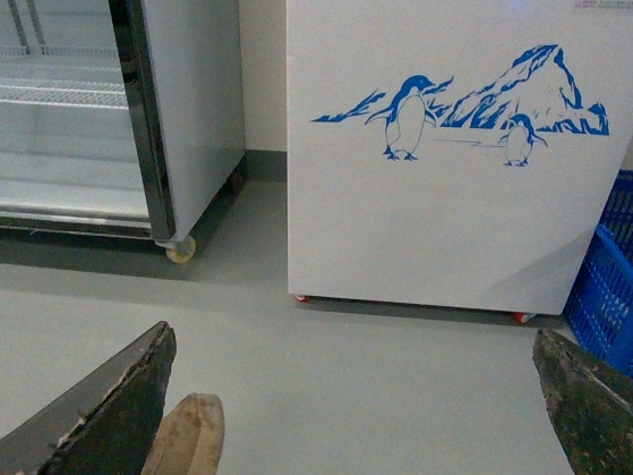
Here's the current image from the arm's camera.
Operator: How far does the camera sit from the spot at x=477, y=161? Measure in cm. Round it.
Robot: 66 cm or so.
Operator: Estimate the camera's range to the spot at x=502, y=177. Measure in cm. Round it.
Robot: That's 68 cm.
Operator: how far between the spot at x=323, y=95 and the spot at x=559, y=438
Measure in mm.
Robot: Just about 600 mm.
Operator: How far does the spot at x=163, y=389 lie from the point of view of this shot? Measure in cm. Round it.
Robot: About 9 cm.
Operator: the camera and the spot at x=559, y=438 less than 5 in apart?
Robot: yes
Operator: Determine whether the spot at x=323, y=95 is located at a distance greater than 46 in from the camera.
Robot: no
